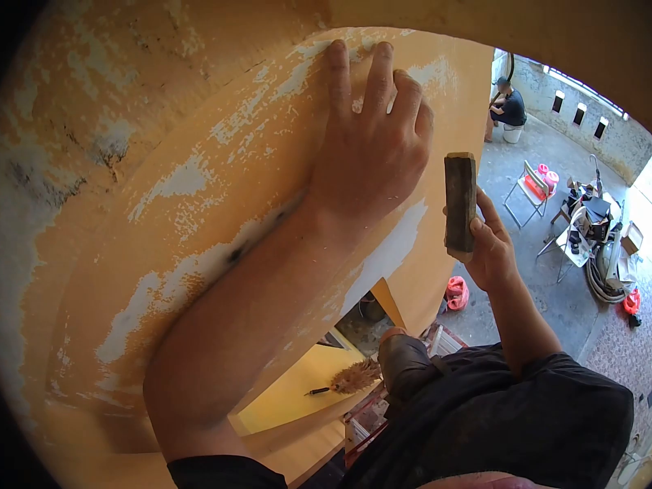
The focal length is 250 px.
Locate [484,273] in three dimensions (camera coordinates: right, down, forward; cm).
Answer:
(21.4, 4.2, 29.1)

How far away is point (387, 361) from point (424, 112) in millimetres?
706

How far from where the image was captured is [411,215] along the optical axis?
1.201 ft

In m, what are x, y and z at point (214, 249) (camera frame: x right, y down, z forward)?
(-0.083, 0.004, 0.174)

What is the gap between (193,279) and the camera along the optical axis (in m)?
0.174

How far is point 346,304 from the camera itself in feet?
1.315

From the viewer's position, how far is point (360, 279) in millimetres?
379

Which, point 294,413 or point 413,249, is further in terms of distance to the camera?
point 294,413

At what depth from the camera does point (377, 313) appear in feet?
8.350

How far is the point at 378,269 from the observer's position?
40.6cm

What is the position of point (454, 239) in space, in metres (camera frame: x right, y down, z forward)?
(0.159, -0.006, 0.281)

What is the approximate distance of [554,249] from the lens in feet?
6.646

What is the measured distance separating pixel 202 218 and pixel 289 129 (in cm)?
8.3

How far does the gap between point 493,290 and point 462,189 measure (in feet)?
0.514

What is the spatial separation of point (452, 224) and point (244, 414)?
1.728 ft

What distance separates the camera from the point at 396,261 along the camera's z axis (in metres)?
0.438

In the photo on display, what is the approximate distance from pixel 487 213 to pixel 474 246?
0.050 m

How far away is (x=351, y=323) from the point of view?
2634mm

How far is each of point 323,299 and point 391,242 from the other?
0.444ft
